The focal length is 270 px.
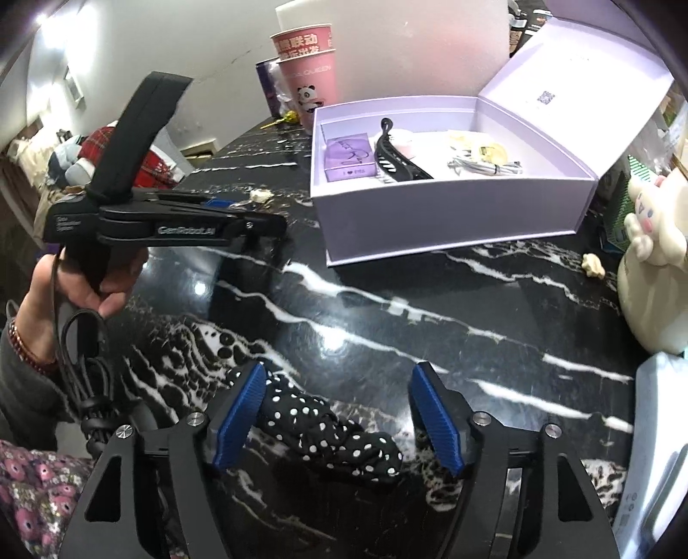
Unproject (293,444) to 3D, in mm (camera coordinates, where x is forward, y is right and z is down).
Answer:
(115, -23, 75)

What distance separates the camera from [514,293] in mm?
147

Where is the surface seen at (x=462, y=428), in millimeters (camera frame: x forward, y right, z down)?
(70, 39, 43)

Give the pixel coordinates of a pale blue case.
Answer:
(658,452)

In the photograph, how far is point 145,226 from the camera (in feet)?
0.347

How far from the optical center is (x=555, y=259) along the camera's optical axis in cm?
15.3

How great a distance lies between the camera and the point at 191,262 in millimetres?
226

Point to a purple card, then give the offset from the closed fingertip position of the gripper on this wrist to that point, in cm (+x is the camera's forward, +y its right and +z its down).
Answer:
[349, 158], offset (11.4, 1.0, -17.3)

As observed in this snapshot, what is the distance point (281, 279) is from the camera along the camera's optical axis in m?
0.189

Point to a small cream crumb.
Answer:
[594, 265]

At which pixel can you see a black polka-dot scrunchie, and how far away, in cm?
[331, 434], 11.2 cm

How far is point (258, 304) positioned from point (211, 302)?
45mm

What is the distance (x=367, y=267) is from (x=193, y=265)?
16.3 centimetres

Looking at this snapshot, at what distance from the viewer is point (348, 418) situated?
12.5 centimetres

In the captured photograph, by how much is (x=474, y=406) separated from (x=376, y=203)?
12.5 centimetres

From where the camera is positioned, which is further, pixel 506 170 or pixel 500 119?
pixel 500 119

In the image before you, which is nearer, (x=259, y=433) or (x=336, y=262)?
(x=259, y=433)

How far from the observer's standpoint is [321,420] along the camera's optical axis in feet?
0.384

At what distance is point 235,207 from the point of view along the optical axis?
208 millimetres

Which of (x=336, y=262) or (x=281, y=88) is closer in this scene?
(x=336, y=262)

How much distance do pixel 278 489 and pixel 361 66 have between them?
47.3 cm
